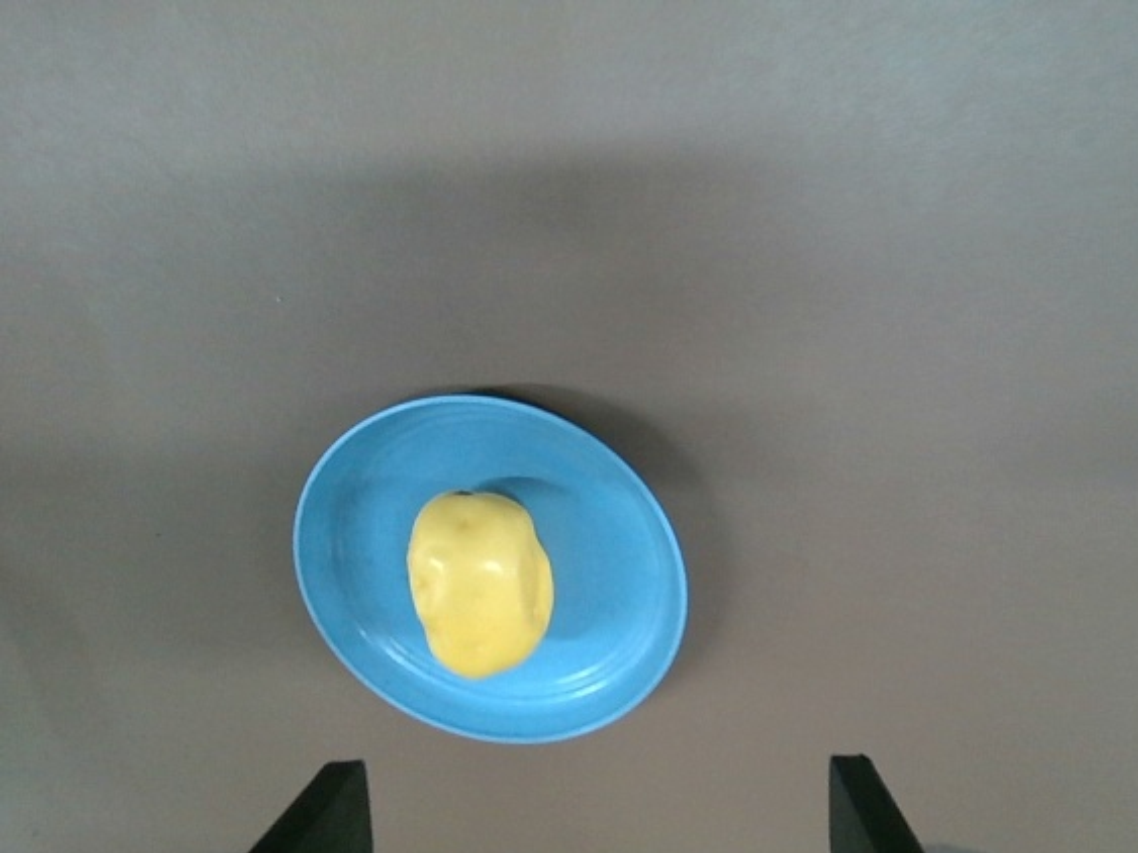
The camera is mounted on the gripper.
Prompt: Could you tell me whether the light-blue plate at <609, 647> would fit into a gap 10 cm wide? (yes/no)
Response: no

